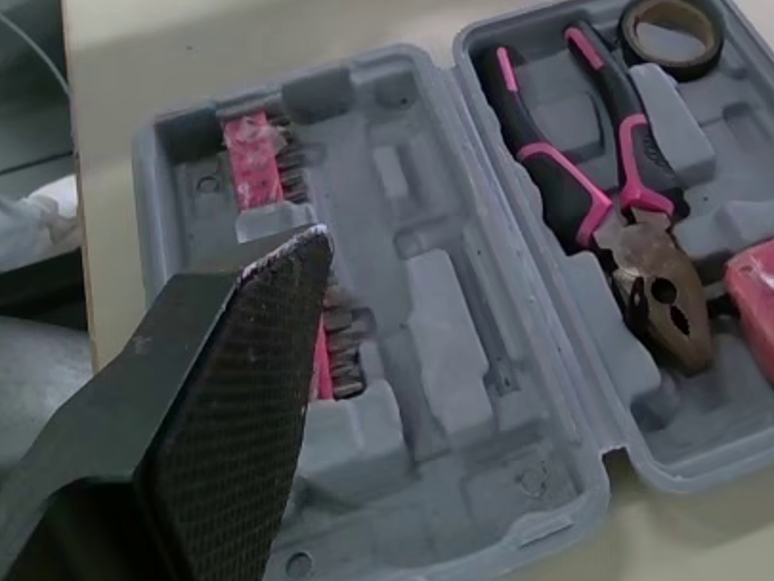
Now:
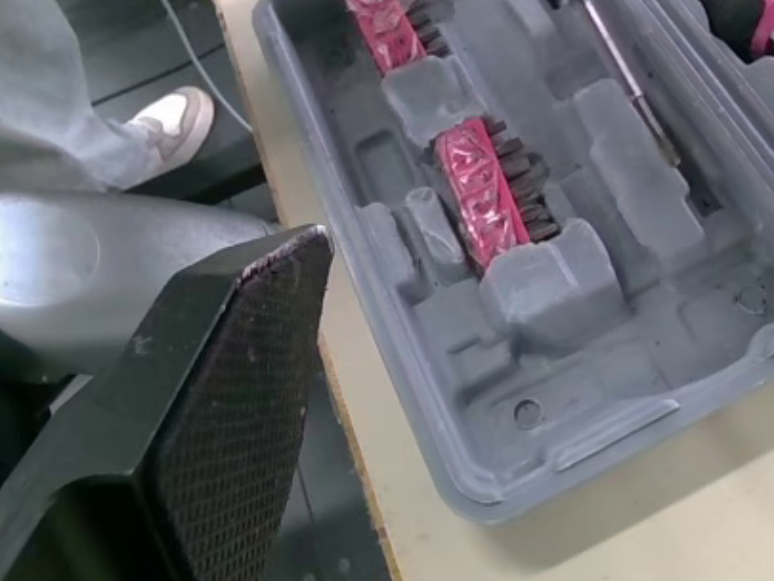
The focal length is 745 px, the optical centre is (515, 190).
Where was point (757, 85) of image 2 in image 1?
[570, 277]
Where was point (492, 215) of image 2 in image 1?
hidden
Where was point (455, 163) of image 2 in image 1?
hidden
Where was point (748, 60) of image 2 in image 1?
[569, 252]
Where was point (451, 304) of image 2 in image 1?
hidden
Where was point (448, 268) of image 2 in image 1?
hidden
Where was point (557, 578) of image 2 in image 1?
out of view
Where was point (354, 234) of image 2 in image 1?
hidden
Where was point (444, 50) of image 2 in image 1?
[301, 197]
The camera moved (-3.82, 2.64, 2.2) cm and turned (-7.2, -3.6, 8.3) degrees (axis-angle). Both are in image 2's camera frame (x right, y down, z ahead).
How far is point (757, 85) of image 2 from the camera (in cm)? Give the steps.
Same point in image 1: (570, 277)
Lens distortion: small
Without the rotation = (570, 277) rotated by (7.2, 3.6, -8.3) degrees = (622, 171)
Shift in x = 622 - 757 = -135 px
Pixels from centre = 622 - 515 = 107 px
Depth = (focal length * move right - pixels from centre * move ahead) / shift = (745 * (-3.82) - 107 * 2.2) / (-135) = (-2845.9 - 235.4) / (-135) = -3081.3 / (-135) = 22.8 cm
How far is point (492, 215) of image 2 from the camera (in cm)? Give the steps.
Same point in image 1: hidden, so can't triangulate
Depth by eye: about 22.1 cm
